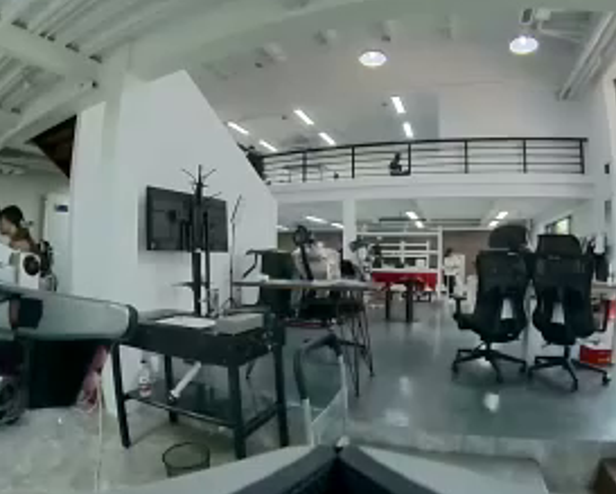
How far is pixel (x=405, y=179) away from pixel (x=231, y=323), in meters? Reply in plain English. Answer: Measured point to point, pixel (x=405, y=179) and pixel (x=231, y=323) are 6.25 metres apart.
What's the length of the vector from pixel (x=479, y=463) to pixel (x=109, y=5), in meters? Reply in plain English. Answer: The distance separating pixel (x=479, y=463) and pixel (x=109, y=5) is roughly 3.49 metres.
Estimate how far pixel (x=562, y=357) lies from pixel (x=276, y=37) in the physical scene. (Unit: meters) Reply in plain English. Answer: Pixel (x=276, y=37) and pixel (x=562, y=357) are 3.13 metres apart.
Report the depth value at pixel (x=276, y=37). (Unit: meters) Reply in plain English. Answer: Pixel (x=276, y=37) has a depth from the camera of 2.04 metres.
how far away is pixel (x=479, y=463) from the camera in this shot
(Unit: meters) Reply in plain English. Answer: By my estimate, pixel (x=479, y=463) is 1.38 metres from the camera.
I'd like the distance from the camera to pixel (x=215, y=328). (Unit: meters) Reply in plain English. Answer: The photo places pixel (x=215, y=328) at a depth of 1.59 metres.
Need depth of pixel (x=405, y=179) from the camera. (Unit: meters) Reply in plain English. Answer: From the viewpoint of this photo, pixel (x=405, y=179) is 7.04 metres away.
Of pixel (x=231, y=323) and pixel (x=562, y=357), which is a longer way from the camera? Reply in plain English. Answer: Ranking pixel (x=231, y=323) and pixel (x=562, y=357) by depth, the farther comes out as pixel (x=562, y=357).
